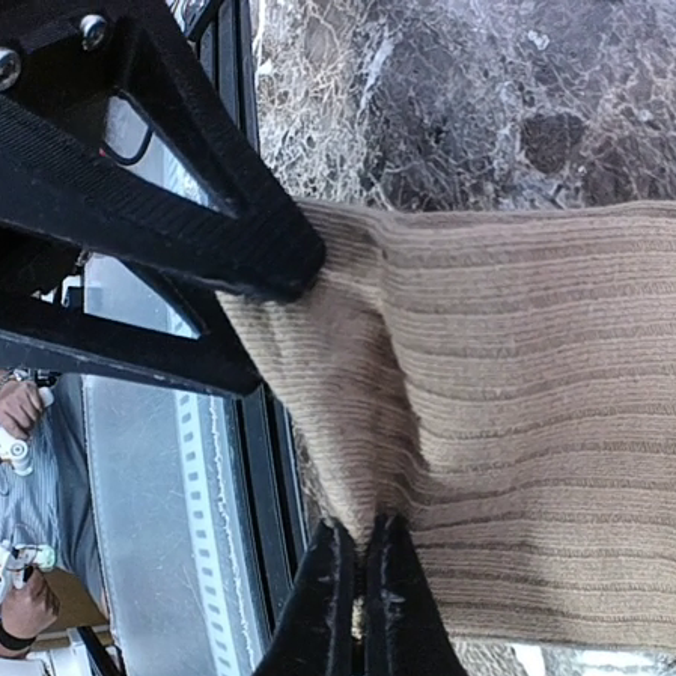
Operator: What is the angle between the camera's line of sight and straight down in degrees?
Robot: 54
